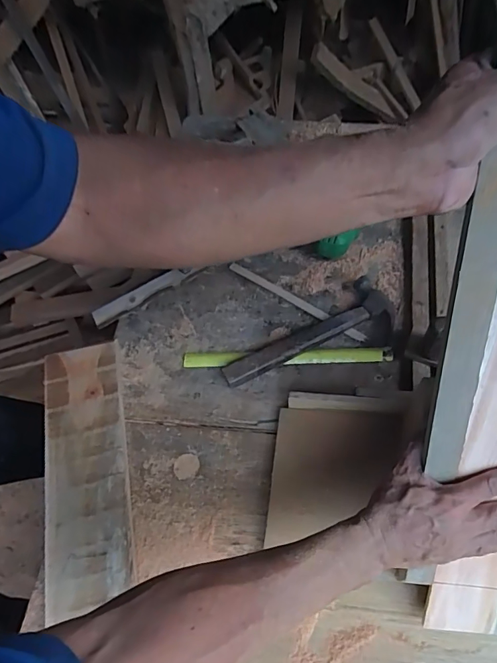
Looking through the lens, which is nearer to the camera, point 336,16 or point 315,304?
point 315,304

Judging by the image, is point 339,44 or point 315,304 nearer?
point 315,304

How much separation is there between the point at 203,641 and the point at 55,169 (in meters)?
0.322

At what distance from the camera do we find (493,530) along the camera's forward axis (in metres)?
0.334

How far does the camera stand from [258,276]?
713mm

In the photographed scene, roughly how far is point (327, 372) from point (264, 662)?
14.71 inches

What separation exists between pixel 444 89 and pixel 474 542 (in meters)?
0.344

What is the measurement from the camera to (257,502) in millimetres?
509

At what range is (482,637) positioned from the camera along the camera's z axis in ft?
1.299

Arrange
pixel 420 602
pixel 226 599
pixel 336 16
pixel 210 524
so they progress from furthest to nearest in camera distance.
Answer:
pixel 336 16 → pixel 210 524 → pixel 420 602 → pixel 226 599

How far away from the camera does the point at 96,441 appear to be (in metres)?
0.576

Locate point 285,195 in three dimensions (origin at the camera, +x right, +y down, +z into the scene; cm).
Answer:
(2.7, -8.1, 30.0)

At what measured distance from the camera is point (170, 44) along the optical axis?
1971 mm

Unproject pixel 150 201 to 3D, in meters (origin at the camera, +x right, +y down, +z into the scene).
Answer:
(-0.062, -0.078, 0.317)

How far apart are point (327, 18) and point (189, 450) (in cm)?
178.2

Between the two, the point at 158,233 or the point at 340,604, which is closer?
the point at 158,233

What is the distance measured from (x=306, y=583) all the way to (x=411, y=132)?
1.056 ft

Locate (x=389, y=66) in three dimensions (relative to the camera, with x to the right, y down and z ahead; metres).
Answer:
(0.586, -1.007, 1.893)

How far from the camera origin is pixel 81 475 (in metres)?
0.555

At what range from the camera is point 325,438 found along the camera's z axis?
20.72 inches

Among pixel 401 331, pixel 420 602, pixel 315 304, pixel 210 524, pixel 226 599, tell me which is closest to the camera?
pixel 226 599

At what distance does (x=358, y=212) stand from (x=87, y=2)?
6.482 ft

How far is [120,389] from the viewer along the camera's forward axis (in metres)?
0.635
